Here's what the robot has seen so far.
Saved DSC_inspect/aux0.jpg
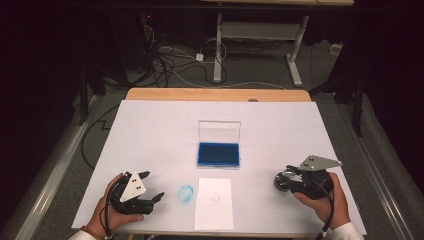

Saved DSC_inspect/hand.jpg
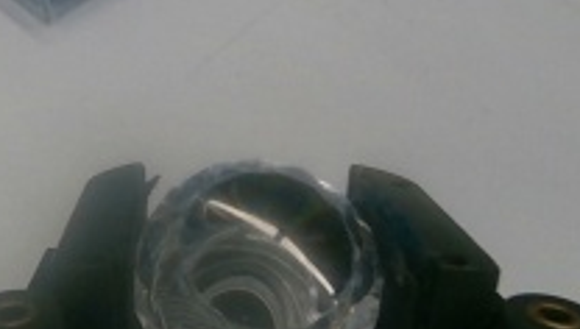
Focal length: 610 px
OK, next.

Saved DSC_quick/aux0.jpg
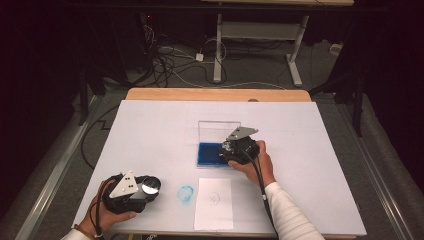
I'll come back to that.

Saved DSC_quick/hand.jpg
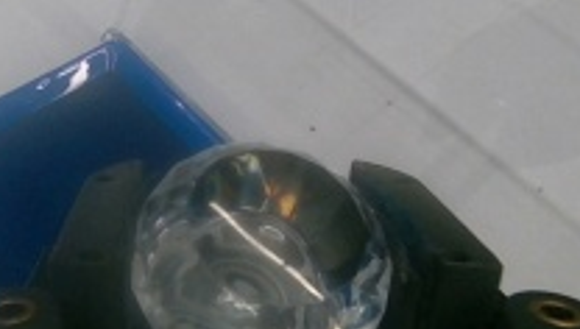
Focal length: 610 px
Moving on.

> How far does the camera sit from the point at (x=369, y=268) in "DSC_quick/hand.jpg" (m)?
0.089 m.
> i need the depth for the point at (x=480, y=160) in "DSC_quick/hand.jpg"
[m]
0.205 m.
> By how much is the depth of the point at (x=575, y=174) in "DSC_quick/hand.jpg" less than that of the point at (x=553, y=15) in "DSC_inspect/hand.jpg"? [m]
0.053 m.
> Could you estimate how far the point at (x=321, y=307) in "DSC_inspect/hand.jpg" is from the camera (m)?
0.089 m.
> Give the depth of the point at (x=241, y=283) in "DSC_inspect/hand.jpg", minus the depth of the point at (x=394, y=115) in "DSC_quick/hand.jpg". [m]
-0.117 m.
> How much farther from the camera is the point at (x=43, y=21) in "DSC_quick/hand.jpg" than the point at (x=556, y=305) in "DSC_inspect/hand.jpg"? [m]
0.120 m.
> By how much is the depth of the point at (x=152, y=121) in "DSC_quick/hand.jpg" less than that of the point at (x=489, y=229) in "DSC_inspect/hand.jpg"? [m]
0.037 m.
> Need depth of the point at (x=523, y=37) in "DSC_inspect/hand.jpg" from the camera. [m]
0.253 m.
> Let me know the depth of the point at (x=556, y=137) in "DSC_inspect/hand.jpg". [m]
0.228 m.
